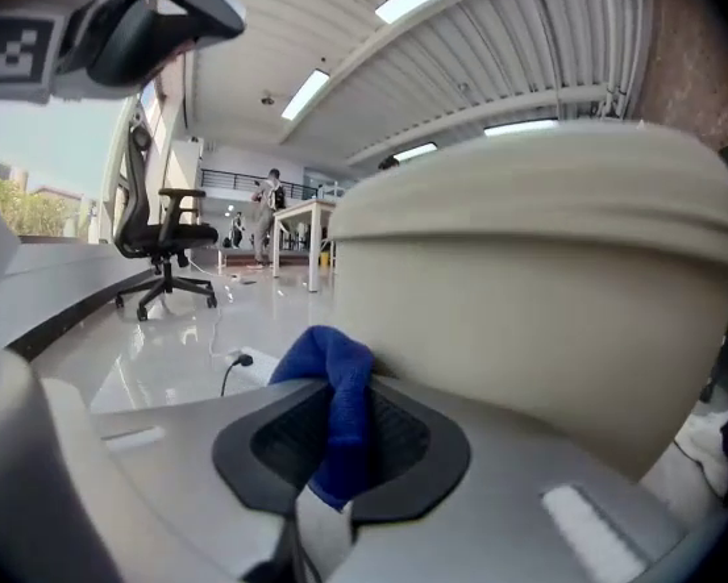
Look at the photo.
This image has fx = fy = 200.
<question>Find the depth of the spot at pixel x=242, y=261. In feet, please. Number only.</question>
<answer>10</answer>
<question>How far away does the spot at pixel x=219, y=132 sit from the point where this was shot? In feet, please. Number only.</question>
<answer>8</answer>
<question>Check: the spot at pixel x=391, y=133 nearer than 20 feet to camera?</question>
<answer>Yes.</answer>
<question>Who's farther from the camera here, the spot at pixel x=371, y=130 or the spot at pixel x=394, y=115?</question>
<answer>spot at pixel x=371, y=130</answer>
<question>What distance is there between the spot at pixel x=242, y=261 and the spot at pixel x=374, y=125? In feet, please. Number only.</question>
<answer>11</answer>
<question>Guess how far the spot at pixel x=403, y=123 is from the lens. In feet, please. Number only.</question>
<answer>9</answer>
